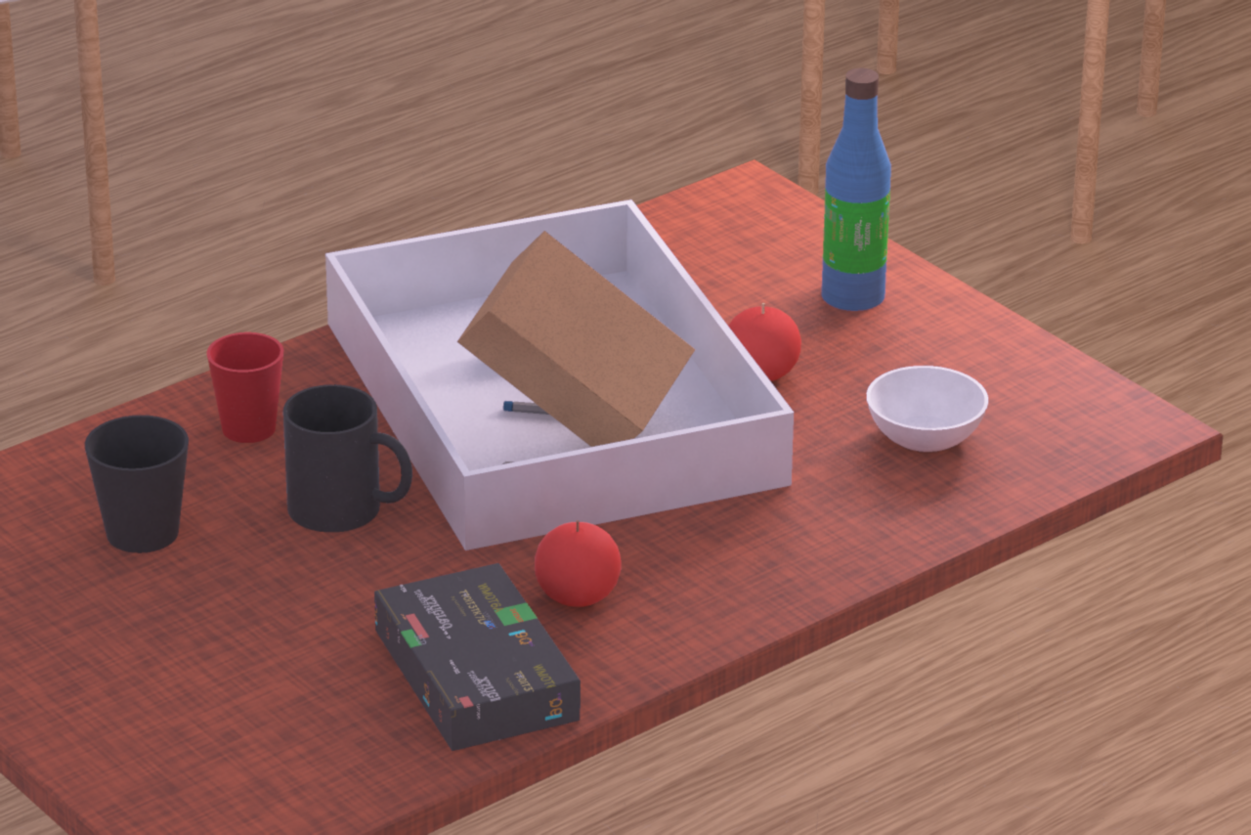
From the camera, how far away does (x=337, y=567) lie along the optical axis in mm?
3524

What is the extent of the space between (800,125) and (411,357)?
73.31 inches

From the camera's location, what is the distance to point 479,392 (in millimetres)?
3757

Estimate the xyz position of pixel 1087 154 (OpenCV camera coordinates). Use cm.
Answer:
(60.6, -34.4, 546.0)

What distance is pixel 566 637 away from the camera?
343.9 cm

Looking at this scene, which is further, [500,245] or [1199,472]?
[1199,472]

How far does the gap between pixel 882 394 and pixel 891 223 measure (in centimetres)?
188.1

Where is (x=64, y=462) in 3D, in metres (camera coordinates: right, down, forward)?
(-0.493, 0.040, 3.659)

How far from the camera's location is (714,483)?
360.5 cm

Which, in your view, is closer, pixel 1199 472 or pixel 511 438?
pixel 511 438

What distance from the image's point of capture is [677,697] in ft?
11.102

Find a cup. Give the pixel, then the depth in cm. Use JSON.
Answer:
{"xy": [246, 384], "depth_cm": 364.6}

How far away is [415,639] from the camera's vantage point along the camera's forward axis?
3.363 metres

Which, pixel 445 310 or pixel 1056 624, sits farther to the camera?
pixel 1056 624

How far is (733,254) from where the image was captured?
3.978 metres

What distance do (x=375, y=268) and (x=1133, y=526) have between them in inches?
55.80

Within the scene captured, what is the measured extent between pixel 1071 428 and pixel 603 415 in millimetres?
430

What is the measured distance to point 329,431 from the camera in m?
3.605
